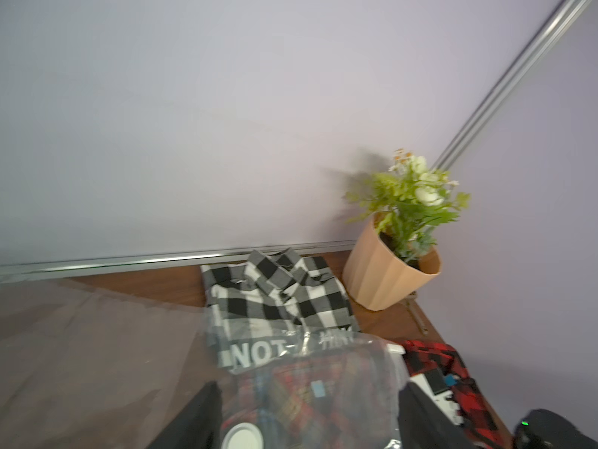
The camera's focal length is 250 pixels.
### Give the 3D distance separating the point at (x=498, y=346) and the point at (x=552, y=184).
roughly 15 inches

### Of the point at (x=464, y=102) and the point at (x=303, y=356), which sits deeper in the scene?
The point at (x=464, y=102) is the more distant one.

### Does the point at (x=498, y=346) appear deeper in the image than the point at (x=94, y=378)? (Y/N)
Y

### Give the depth of the point at (x=552, y=184) relative to the camera.
It's roughly 20 inches from the lens.

### Estimate how far the point at (x=94, y=378) lies from the point at (x=355, y=104) in the physical scene.
approx 23 inches

### Please determine whether the point at (x=312, y=59) is closer to the camera than the point at (x=355, y=104). (Y/N)
Y

### How far apart, point to point, are the point at (x=464, y=102) and the point at (x=312, y=59)?
roughly 16 inches

